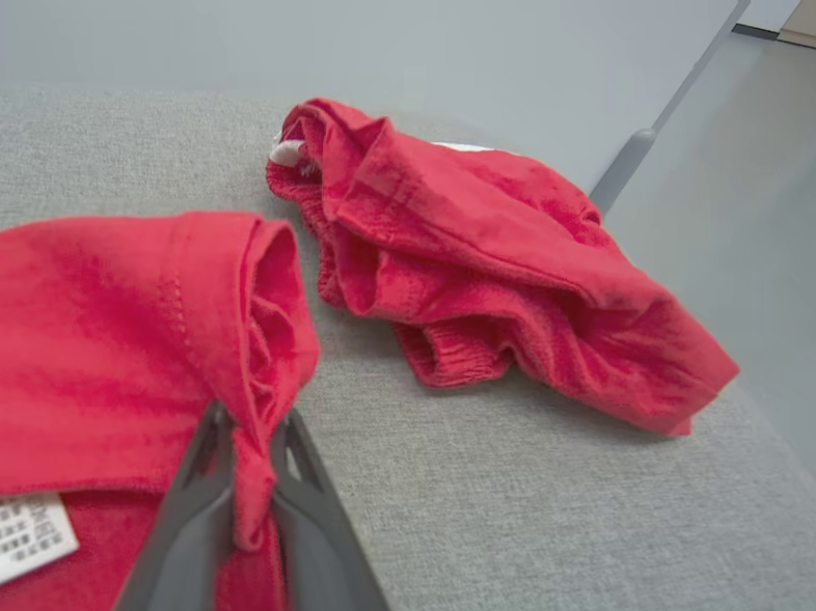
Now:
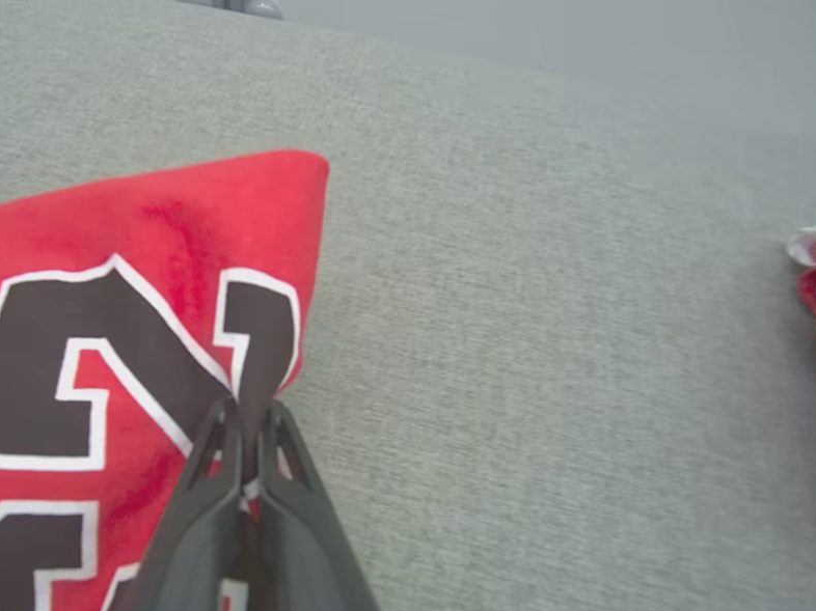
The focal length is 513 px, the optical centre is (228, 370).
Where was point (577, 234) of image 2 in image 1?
[101, 170]
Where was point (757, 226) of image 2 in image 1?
[255, 147]
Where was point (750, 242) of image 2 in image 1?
[247, 156]
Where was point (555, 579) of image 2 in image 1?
hidden
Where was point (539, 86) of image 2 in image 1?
[95, 88]
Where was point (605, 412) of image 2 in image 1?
hidden
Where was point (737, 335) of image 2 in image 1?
[224, 210]
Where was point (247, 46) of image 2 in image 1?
out of view
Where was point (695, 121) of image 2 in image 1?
[222, 95]
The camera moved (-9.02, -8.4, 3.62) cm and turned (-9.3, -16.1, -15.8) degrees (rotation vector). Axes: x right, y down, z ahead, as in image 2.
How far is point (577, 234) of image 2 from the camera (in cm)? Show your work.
In image 1: (101, 170)
Lens distortion: small
Without the rotation = (101, 170) rotated by (9.3, 16.1, 15.8) degrees = (317, 62)
Disparity in x = 317 - 577 = -260 px
Pixels from centre = 317 - 228 = 89 px
Depth = (focal length * move right - pixels from centre * move ahead) / disparity = (513 * (-9.02) - 89 * 3.62) / (-260) = (-4627.26 - 322.18) / (-260) = -4949.44 / (-260) = 19.0 cm
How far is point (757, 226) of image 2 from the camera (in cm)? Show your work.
In image 1: (255, 147)
Lens distortion: too large to triangulate
Estimated depth ~ 19.6 cm
